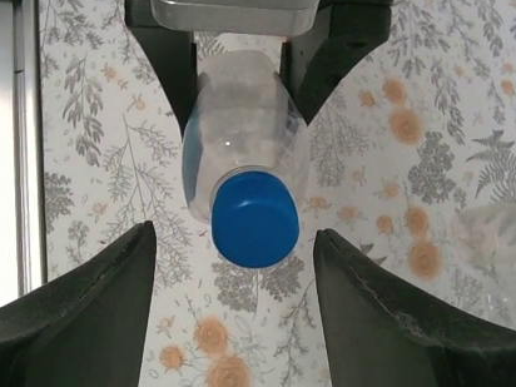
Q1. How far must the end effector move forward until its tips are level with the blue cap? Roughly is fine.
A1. 13 millimetres

